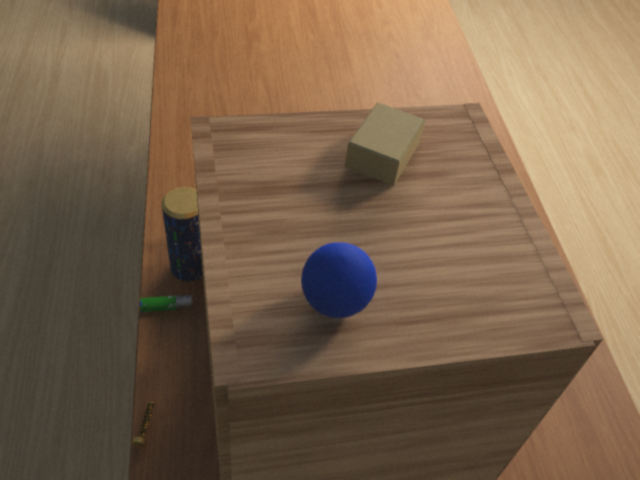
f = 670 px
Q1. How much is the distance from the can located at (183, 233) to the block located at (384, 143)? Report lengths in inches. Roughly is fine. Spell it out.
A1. fifteen inches

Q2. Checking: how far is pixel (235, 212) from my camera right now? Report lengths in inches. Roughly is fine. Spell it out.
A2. twenty inches

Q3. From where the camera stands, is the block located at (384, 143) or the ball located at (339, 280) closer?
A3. the ball

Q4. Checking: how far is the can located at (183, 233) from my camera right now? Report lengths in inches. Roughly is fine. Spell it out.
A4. thirty-two inches

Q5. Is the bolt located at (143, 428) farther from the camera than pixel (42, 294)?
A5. no

